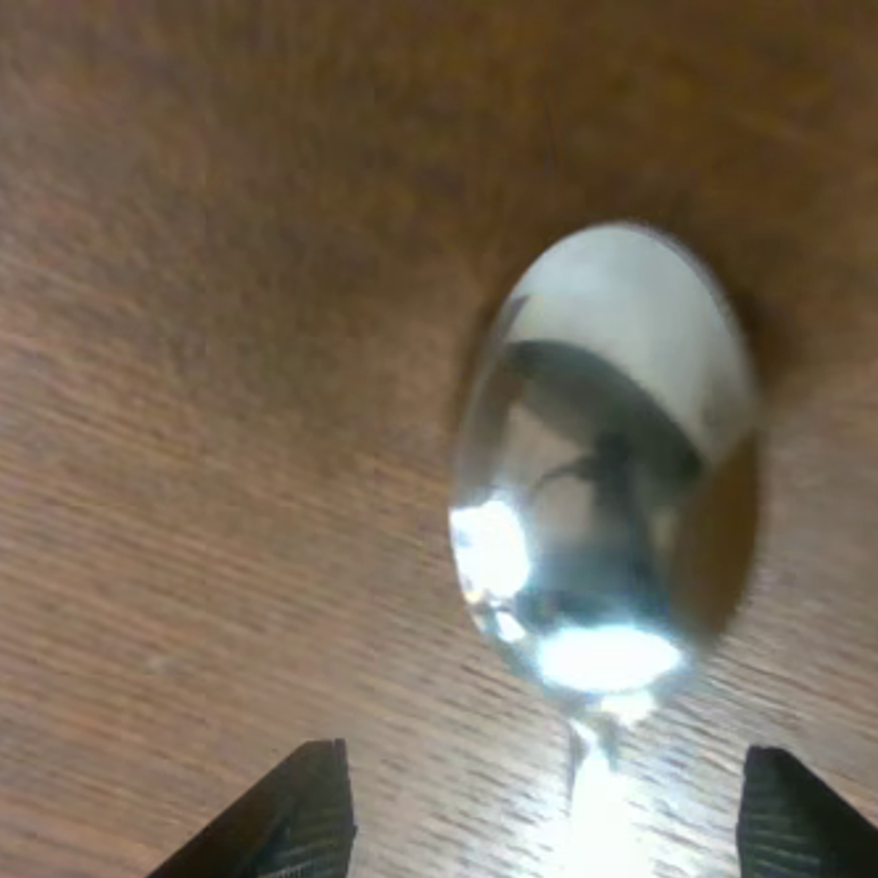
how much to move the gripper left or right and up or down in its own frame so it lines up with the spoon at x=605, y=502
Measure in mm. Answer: Right 9 mm, then up 22 mm
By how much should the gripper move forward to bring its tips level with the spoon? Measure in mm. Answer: 25 mm
